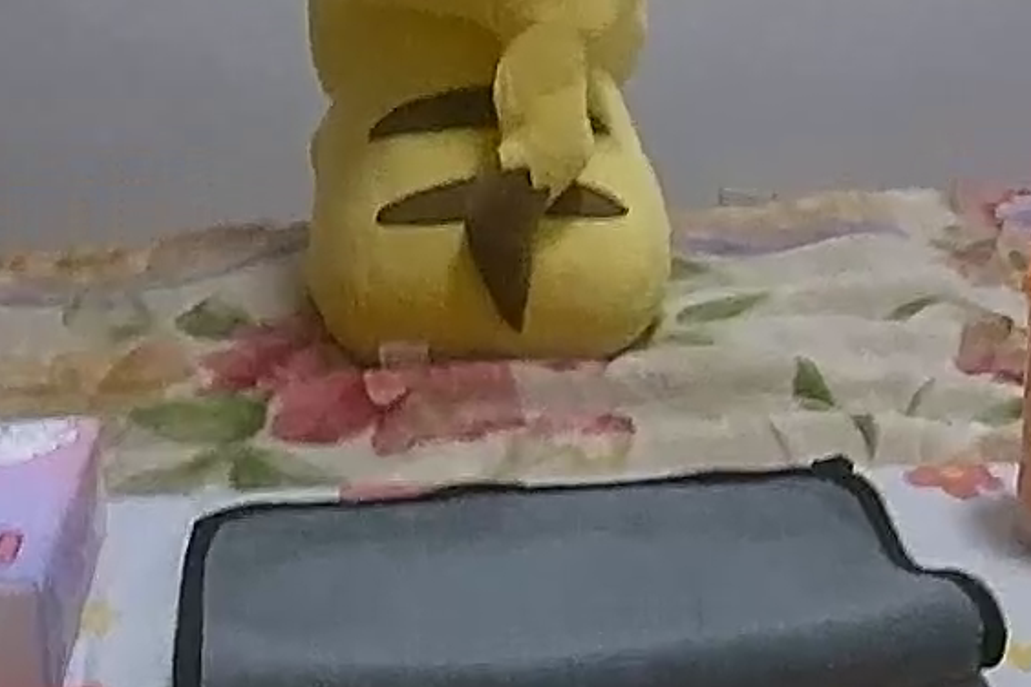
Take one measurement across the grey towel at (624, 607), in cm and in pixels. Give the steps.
Actual size ≈ 29.8 cm
Edge pixels: (177, 639), (979, 582)
Size in pixels = √((979 - 177)² + (639 - 582)²) = 804 px
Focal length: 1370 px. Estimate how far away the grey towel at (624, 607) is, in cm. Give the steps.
Distance = focal length × actual size / size in pixels = 1370 × 29.8 / 804 = 50.8 cm
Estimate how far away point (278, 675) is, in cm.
45.4
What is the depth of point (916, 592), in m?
0.487
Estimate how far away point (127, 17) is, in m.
1.678
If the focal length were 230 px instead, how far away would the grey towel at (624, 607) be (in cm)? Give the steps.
Distance = focal length × actual size / size in pixels = 230 × 29.8 / 804 = 8.5 cm
